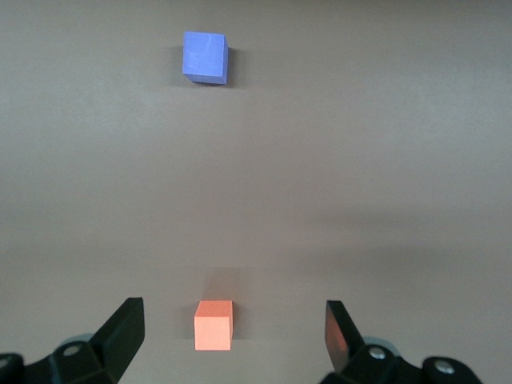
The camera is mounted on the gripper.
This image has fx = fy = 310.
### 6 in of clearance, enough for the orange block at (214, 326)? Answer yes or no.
Yes

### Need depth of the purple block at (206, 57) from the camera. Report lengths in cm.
45.9 cm

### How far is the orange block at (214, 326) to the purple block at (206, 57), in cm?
43.6 cm

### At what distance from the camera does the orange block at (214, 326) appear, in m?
0.528 m

